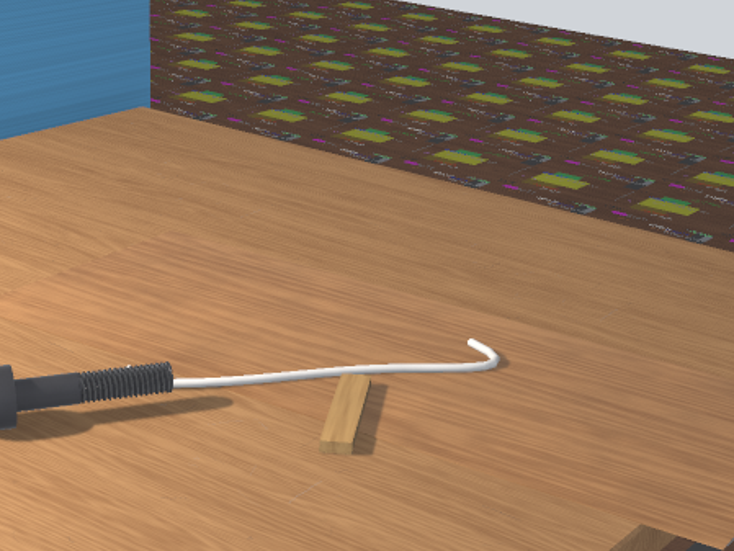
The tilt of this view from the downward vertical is 70°.
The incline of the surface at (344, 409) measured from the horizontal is 0°.
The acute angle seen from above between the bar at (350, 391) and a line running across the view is 83°.
